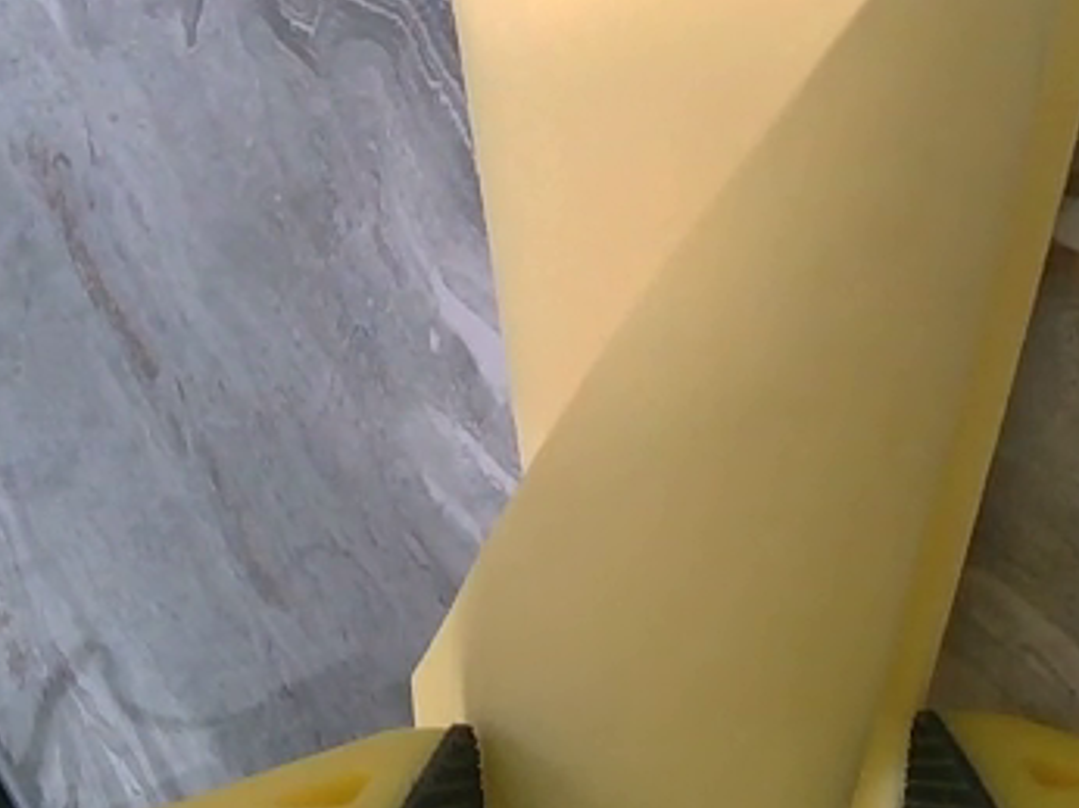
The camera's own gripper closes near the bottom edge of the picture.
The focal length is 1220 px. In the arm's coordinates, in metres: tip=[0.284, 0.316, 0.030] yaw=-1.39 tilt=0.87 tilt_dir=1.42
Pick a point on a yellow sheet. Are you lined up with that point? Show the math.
Yellow sheet: pixel (781, 26)
Where the gripper would land if it went straight down: (761, 744)
Gap right in the image: about -0.001 m
Gap up in the image: about 0.057 m
Image right, in the arm's axes = (cos(yaw), sin(yaw)) = (cos(-1.39), sin(-1.39)) = (0.180, -0.984)
Image up, in the arm's axes = (-sin(yaw), cos(yaw)) = (0.984, 0.180)
Move = gap right * image right + gap up * image up = -0.001 * (0.180, -0.984) + 0.057 * (0.984, 0.180) = (0.056, 0.011) m
Goal = tip + move = (0.284, 0.316) + (0.056, 0.011) = (0.340, 0.327) m
Distance to move = sqrt(0.056^2 + 0.011^2) = 0.057 m
Lined up (within 0.02 m)? 0.057 >= 0.02, so no
